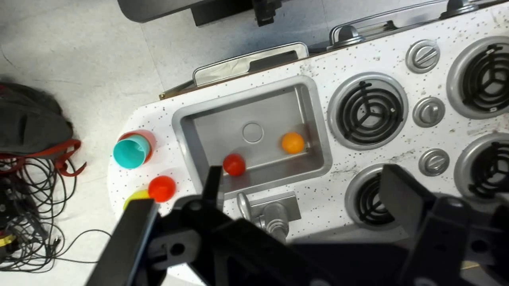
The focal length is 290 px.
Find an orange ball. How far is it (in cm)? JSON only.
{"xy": [293, 143], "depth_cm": 54.4}
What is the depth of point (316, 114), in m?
0.493
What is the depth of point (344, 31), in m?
0.505
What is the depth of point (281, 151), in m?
0.580
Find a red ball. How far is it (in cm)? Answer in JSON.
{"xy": [234, 164], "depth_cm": 55.9}
